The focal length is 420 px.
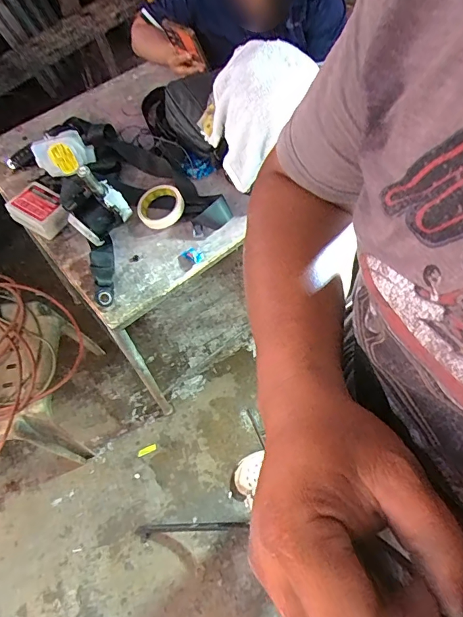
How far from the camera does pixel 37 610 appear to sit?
3.840ft

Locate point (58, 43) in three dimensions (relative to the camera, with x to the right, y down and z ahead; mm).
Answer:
(-623, -955, 1529)

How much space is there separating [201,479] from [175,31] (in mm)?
1210

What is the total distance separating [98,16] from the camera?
177.8 cm

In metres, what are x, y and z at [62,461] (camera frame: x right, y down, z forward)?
(-0.527, 0.475, 1.318)

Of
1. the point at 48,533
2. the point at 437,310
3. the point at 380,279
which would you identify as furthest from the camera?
the point at 48,533

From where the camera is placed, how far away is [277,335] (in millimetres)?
280

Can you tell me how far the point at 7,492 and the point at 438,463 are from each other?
141.2 centimetres

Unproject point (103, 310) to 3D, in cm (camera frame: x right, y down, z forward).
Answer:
(-23.8, 0.3, 79.0)

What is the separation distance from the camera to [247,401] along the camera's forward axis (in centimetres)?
143.3

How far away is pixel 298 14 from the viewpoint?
1128 millimetres

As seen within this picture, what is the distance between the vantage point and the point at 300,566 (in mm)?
166

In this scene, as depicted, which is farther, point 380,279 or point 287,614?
point 380,279

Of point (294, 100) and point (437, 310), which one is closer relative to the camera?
point (437, 310)

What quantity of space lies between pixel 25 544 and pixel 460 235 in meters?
1.464

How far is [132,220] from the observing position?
2.861ft

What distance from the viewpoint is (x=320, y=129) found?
314mm

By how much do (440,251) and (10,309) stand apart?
1.173 metres

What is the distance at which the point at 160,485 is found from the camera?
130.6 cm

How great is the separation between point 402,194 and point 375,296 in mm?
61

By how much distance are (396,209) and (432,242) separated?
0.082 feet

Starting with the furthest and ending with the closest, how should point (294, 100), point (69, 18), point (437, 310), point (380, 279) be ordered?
point (69, 18)
point (294, 100)
point (380, 279)
point (437, 310)

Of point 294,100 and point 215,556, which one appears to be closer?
point 294,100
